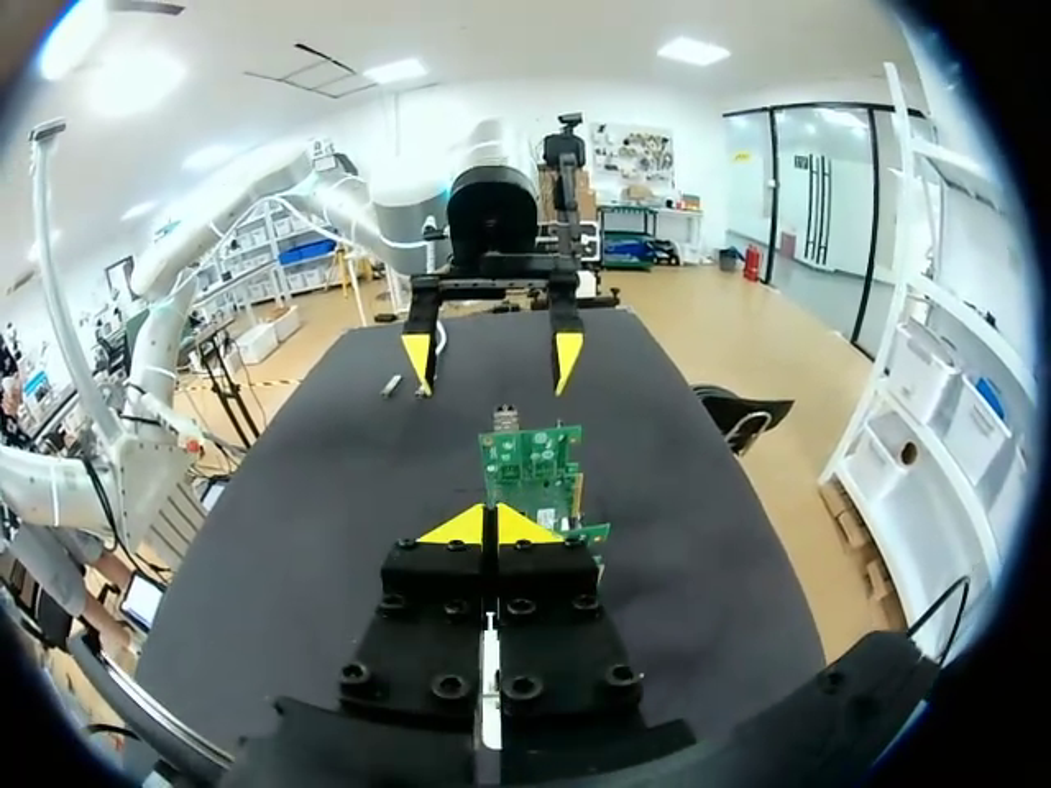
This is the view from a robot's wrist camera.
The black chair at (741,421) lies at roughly 0.73 meters from the camera.
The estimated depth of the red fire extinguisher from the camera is 3.15 meters.
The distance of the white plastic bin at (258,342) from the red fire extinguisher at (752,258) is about 5.32 meters.
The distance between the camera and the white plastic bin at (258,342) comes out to 2.54 meters.
